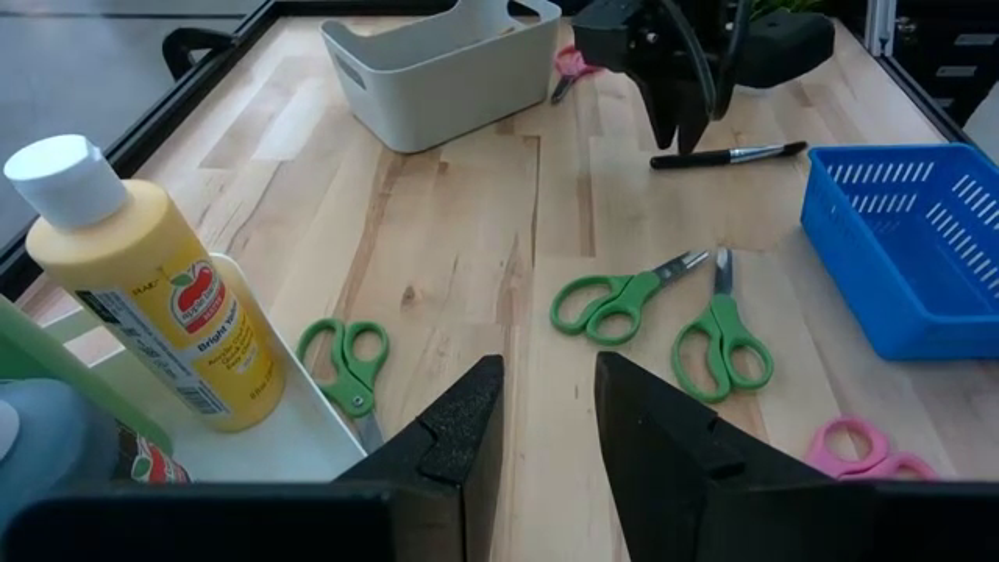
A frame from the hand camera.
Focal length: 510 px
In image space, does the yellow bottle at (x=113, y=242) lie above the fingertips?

Yes.

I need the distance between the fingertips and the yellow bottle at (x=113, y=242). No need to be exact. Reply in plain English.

The fingertips are 17 cm from the yellow bottle.

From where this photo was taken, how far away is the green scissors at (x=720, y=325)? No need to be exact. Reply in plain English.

31 cm, roughly.

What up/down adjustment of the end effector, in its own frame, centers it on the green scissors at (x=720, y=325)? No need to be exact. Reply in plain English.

It's 7 cm down in the gripper's frame.

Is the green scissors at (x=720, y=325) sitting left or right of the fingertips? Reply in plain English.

Hmm, right.

